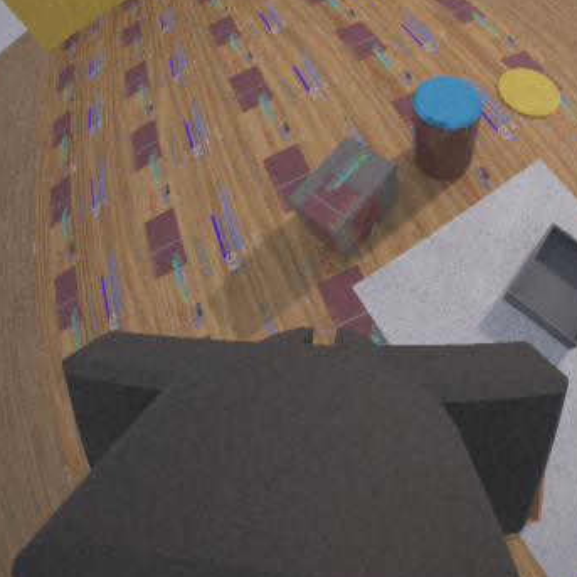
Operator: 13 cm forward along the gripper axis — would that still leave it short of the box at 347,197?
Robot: yes
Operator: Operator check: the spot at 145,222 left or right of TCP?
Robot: left
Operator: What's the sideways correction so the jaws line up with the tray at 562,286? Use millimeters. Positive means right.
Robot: 249
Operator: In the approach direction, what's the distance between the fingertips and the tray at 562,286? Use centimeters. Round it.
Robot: 23
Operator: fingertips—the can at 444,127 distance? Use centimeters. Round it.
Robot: 27
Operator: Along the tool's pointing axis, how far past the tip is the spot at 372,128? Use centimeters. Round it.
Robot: 36
